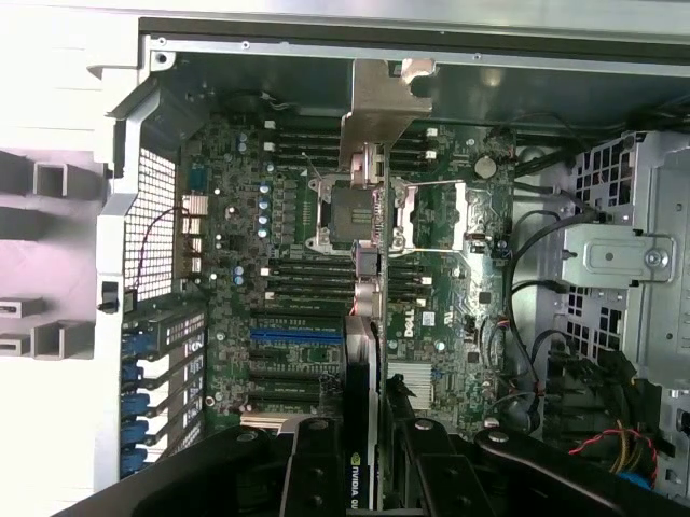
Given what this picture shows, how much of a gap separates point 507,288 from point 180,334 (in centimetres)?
29.3

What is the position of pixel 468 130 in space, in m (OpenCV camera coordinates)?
(0.117, -0.126, 0.400)

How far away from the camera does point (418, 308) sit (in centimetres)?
40.4

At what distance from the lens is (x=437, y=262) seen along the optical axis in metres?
0.402

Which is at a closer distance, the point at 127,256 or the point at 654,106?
the point at 127,256

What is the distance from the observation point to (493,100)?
325 millimetres

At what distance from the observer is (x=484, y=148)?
399 millimetres

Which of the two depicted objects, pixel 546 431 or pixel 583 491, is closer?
pixel 583 491

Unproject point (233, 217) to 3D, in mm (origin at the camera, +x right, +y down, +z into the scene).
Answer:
(-104, -44, 400)

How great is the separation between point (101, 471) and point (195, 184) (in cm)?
24.0

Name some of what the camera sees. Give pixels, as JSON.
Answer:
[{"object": "gpu", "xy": [364, 322]}]

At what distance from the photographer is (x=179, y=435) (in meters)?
0.348

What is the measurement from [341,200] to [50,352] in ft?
0.997

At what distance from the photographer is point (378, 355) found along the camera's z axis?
0.458ft

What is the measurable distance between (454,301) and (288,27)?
271 mm

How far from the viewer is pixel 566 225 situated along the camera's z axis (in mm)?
331

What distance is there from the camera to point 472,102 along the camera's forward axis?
0.336m

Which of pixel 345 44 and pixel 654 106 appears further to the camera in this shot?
pixel 654 106
